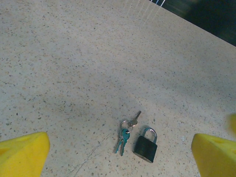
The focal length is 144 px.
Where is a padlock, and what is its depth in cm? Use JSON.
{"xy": [145, 144], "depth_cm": 22.0}
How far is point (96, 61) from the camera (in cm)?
28.0
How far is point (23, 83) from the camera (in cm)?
21.5
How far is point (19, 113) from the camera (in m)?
0.195
